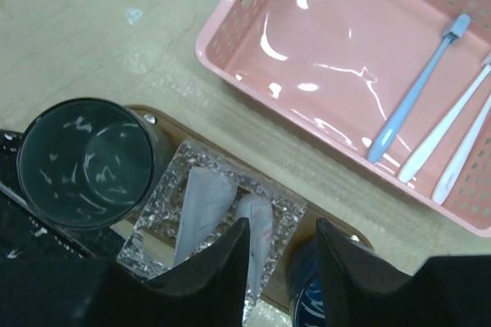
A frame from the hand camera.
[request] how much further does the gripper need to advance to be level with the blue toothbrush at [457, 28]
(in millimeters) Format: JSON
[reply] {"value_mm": 257}
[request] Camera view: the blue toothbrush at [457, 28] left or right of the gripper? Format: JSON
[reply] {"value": "right"}
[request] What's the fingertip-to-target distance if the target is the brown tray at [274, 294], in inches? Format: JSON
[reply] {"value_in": 8.7}
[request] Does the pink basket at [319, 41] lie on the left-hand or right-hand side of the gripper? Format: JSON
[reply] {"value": "right"}
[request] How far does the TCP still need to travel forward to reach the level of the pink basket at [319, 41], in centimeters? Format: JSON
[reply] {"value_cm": 25.8}
